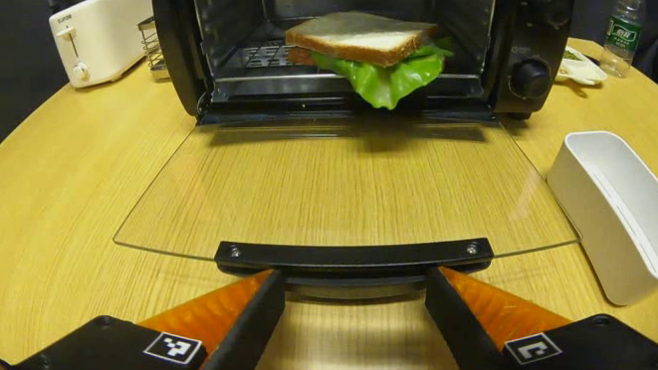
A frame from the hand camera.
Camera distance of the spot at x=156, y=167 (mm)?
It's roughly 251 mm from the lens.

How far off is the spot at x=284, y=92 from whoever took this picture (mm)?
I'd say 260 mm.

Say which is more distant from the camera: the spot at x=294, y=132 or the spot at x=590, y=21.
It would be the spot at x=590, y=21.

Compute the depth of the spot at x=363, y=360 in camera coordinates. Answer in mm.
About 139 mm.

